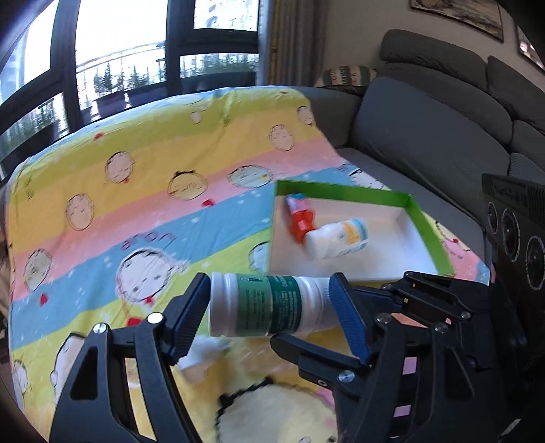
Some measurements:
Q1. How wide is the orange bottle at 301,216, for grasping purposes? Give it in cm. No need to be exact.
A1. Looks like 4 centimetres.

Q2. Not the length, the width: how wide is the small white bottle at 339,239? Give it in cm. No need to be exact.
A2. My estimate is 5 centimetres.

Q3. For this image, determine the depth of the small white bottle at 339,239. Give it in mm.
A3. It's roughly 298 millimetres from the lens.

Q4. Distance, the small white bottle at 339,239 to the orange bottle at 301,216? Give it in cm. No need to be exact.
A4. That's roughly 7 centimetres.

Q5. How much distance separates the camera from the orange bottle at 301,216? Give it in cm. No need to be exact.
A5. Somewhere near 33 centimetres.

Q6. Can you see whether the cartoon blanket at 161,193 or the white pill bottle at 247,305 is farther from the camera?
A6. It would be the cartoon blanket.

